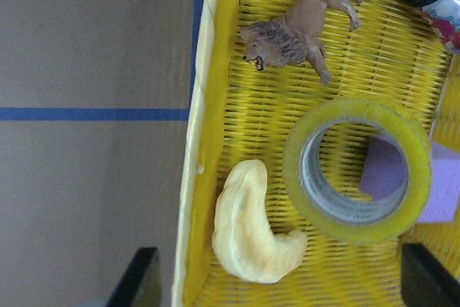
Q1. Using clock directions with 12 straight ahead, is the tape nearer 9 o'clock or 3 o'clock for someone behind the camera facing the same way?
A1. 3 o'clock

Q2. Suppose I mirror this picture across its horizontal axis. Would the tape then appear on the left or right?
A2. right

